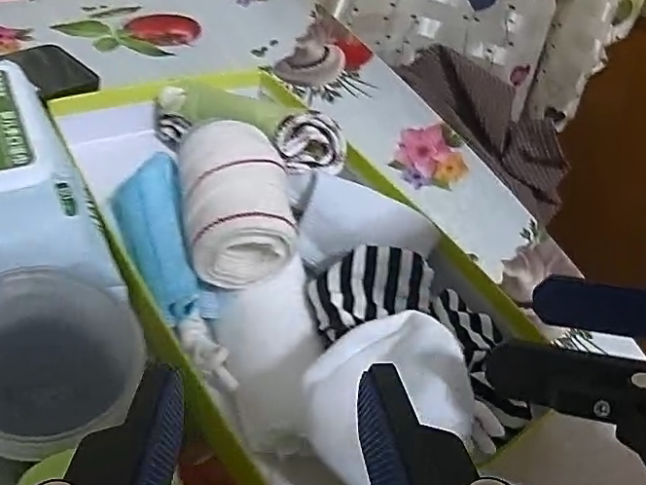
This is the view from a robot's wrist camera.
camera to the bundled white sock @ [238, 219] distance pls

233 mm.

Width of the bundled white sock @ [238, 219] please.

44 mm.

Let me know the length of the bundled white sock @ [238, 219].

74 mm.

